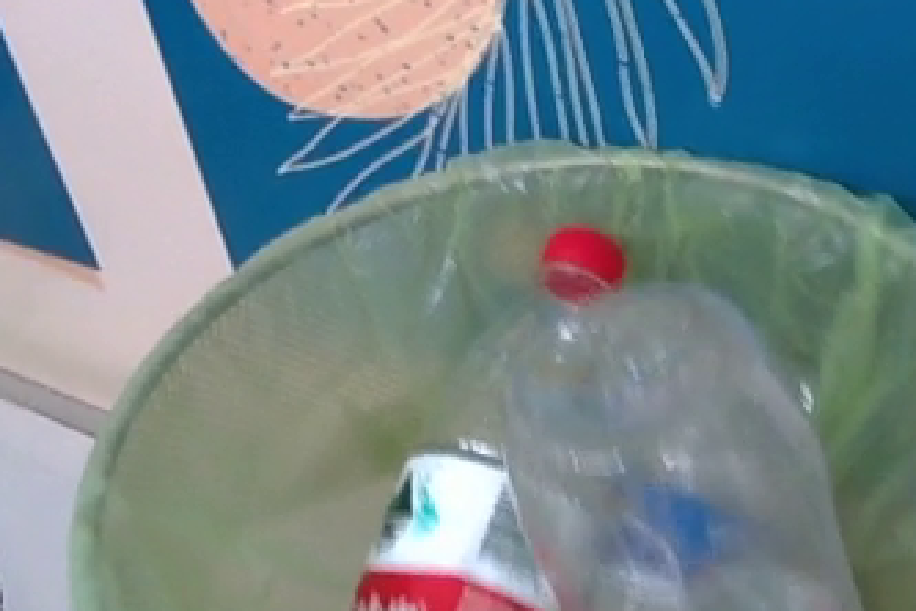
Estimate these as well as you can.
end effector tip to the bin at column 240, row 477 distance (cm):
30.1
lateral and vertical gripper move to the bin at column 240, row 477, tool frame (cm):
left 9.5, then down 18.4
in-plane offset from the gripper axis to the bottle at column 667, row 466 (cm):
right 4.8, then down 16.0
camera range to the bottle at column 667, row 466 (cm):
34.2
